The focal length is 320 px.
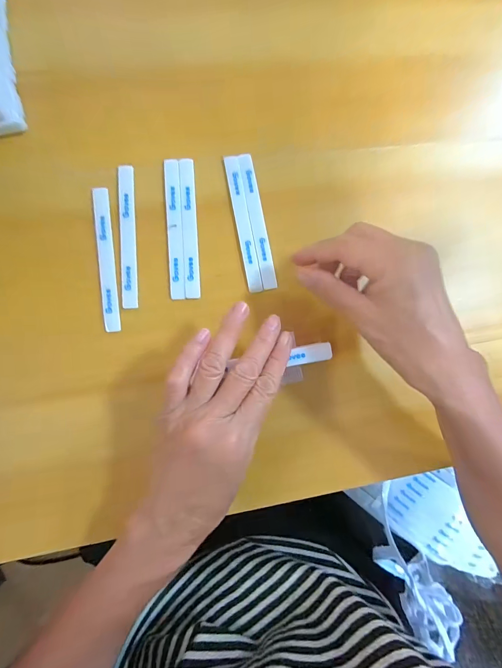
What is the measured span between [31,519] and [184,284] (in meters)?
0.342

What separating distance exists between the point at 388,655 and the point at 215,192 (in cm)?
36.6

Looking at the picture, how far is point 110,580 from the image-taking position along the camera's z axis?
22.3cm

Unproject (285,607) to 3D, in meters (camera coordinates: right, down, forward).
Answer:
(0.030, 0.239, 0.277)

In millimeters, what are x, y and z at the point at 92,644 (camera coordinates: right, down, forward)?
(-110, 214, 219)

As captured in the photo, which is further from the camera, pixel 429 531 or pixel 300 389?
pixel 429 531

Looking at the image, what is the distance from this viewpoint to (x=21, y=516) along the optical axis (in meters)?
0.358

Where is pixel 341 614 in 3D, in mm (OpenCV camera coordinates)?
(71, 220, 249)

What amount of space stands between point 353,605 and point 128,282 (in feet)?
1.034

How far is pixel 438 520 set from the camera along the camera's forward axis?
0.382 meters

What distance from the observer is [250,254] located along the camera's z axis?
275 millimetres

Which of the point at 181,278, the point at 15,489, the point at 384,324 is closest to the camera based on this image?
the point at 384,324

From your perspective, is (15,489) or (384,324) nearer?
(384,324)

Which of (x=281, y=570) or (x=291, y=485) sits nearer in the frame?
(x=291, y=485)

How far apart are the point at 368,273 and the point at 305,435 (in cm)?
14.9

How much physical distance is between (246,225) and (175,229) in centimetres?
6.1

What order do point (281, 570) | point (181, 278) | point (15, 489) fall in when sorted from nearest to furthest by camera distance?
point (181, 278) → point (281, 570) → point (15, 489)

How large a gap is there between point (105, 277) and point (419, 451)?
307 millimetres

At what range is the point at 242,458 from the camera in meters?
0.194

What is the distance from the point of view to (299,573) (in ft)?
0.946

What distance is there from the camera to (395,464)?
0.275 m

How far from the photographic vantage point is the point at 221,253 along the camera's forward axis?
0.896 feet

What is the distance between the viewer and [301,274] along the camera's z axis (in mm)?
238
